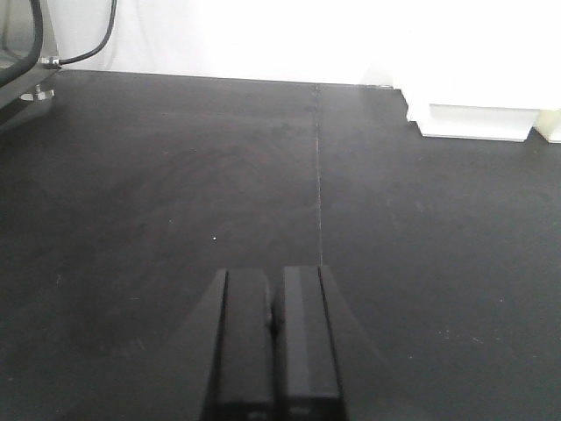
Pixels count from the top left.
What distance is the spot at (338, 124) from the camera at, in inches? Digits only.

23.1

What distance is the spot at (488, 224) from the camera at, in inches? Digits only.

15.9

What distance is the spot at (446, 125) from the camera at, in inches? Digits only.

21.4

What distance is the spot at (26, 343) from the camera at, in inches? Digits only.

11.0

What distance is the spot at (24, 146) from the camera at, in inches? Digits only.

20.2

